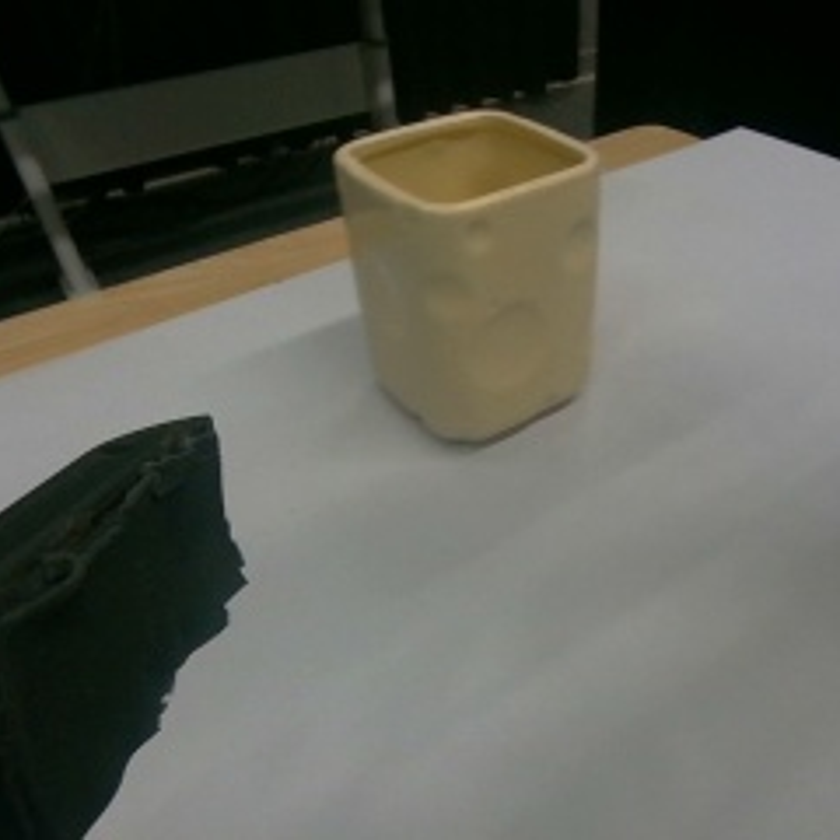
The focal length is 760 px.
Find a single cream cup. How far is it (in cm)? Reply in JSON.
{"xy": [477, 267], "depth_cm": 26.6}
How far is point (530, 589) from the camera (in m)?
0.268
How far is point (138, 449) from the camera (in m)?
0.080
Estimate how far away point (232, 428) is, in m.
0.338
